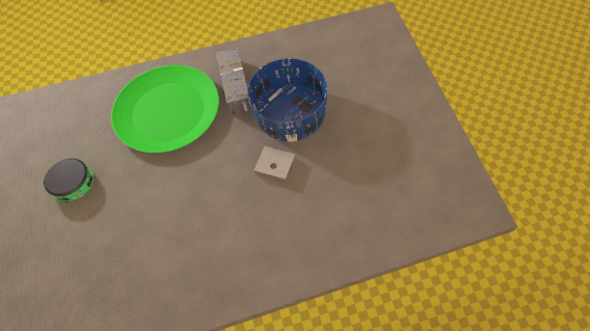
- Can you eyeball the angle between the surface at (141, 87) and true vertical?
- ~64 deg
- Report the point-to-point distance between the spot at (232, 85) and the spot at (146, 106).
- ~20.8 cm
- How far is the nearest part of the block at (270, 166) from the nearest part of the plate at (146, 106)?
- ~13.3 cm
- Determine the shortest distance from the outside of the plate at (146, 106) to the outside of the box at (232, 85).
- ~1.7 cm
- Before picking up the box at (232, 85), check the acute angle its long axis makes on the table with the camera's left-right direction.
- ~76 deg
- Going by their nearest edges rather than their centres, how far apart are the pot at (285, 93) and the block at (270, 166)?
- ~3.0 cm
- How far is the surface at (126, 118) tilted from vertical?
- ~64 deg
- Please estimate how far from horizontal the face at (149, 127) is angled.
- ~0 deg
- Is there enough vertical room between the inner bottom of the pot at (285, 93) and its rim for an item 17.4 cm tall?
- No
